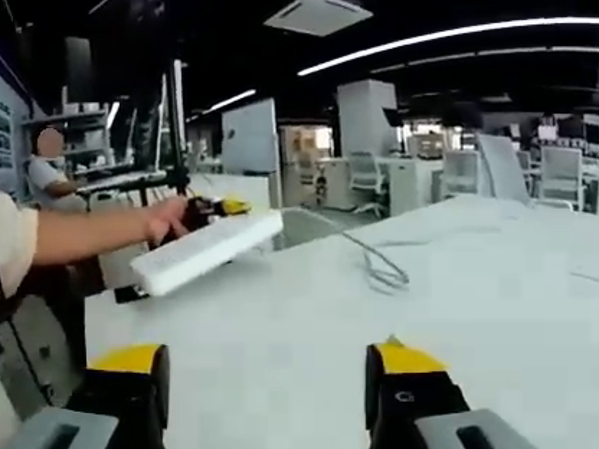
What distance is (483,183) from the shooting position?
3.031 metres

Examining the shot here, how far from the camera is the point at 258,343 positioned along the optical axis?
0.273m

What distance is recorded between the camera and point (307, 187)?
5126 mm

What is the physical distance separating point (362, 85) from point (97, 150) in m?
4.986

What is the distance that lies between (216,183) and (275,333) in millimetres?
1889

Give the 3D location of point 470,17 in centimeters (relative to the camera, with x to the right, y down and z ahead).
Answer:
(246.8, -276.7, 297.2)

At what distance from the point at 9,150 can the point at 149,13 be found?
3.660 meters

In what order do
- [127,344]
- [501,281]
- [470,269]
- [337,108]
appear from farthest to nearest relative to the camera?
[337,108]
[470,269]
[501,281]
[127,344]

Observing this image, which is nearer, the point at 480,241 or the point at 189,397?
the point at 189,397

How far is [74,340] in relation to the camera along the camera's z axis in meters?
1.092

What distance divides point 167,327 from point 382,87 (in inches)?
247.25

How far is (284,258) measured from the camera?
50.3cm

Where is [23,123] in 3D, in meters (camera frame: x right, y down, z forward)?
(-4.008, -1.468, 2.880)

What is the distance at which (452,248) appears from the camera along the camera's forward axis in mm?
499

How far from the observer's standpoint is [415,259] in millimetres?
464

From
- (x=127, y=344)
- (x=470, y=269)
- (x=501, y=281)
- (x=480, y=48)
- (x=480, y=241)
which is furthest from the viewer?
(x=480, y=48)

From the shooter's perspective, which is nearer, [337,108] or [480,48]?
[480,48]

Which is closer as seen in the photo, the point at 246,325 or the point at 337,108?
the point at 246,325

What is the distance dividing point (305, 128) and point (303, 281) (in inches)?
210.82

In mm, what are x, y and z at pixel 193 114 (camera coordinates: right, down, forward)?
(-2024, -2141, 5355)

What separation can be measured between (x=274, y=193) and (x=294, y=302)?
2109mm

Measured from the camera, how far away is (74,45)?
912 mm

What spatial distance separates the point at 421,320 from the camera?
11.72 inches
